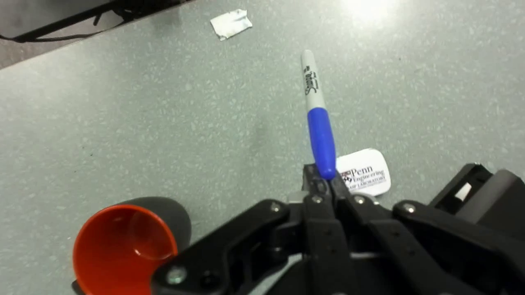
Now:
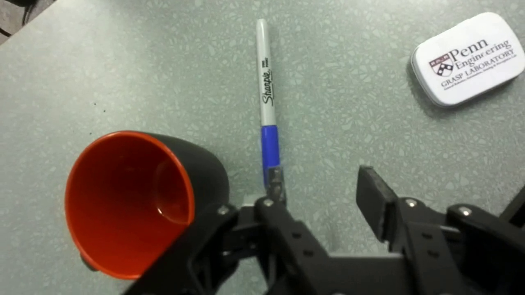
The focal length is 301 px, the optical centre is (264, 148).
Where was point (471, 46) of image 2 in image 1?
[363, 169]
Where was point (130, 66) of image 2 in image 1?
[121, 123]
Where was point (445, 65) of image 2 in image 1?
[347, 178]
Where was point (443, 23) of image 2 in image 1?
[352, 147]
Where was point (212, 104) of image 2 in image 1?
[187, 167]
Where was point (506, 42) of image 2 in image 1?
[382, 171]
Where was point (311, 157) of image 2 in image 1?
hidden
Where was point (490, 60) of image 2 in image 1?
[372, 180]
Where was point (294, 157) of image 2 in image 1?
hidden
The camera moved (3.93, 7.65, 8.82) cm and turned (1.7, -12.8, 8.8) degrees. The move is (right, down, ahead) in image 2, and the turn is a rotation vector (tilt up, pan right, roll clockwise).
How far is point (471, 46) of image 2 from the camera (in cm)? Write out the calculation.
Same point in image 1: (363, 169)
Lens distortion: small
Corrected for the turn = (363, 169) rotated by (-1.7, 12.8, -8.8) degrees = (448, 158)
Shift in y = 158 - 46 = 112 px
Pixels from centre = 158 - 148 = 10 px
Depth = (focal length · move down - pixels from centre · move ahead) / shift = (301 · 7.65 - 10 · 8.82) / 112 = (2302.65 - 88.2) / 112 = 2214.45 / 112 = 19.8 cm
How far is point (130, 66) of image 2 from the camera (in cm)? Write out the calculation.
Same point in image 1: (121, 123)
Lens distortion: small
Corrected for the turn = (121, 123) rotated by (-1.7, 12.8, -8.8) degrees = (195, 149)
Shift in y = 149 - 66 = 83 px
Pixels from centre = 149 - 148 = 1 px
Depth = (focal length · move down - pixels from centre · move ahead) / shift = (301 · 7.65 - 1 · 8.82) / 83 = (2302.65 - 8.82) / 83 = 2293.83 / 83 = 27.6 cm
